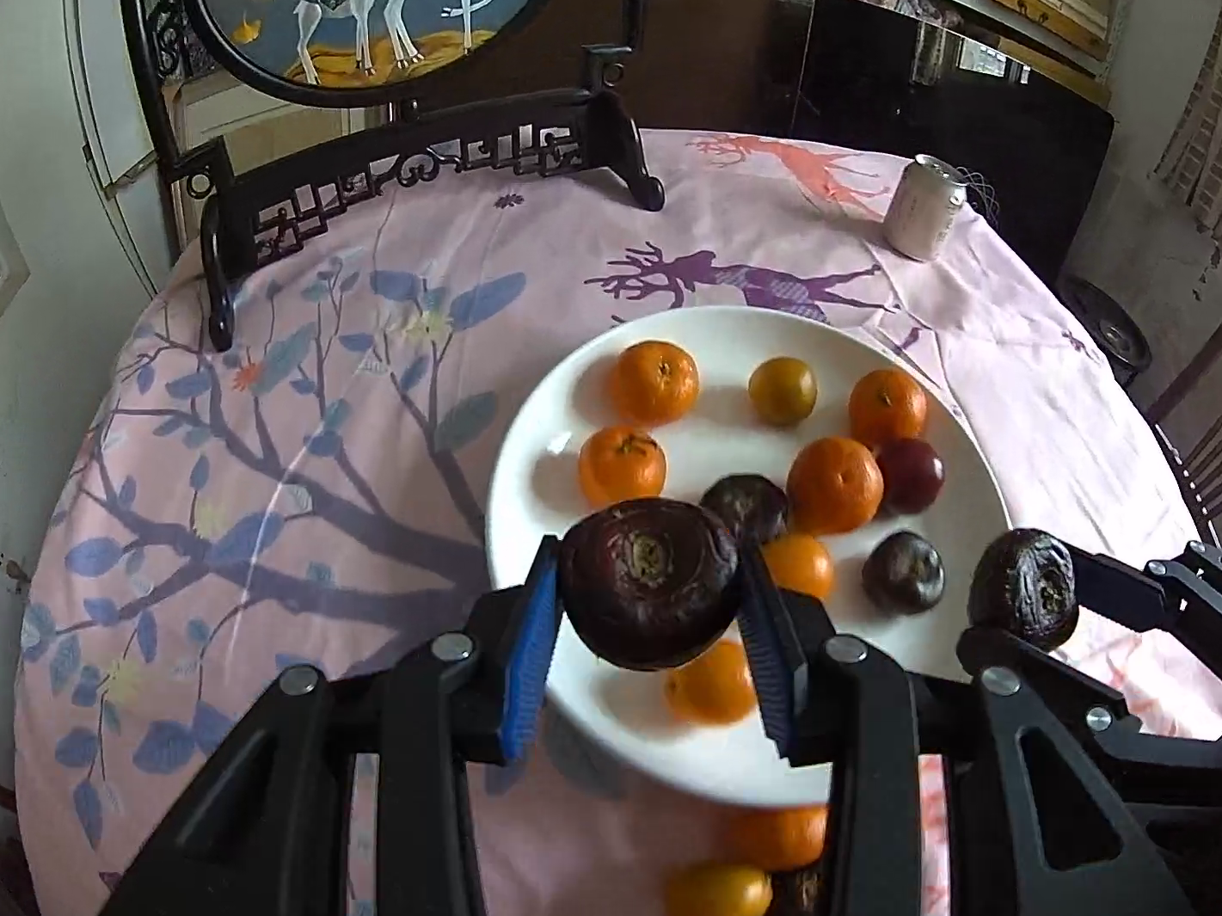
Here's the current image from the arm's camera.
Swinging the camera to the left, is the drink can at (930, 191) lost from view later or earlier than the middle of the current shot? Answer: Earlier.
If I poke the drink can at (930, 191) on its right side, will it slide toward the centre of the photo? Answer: Yes.
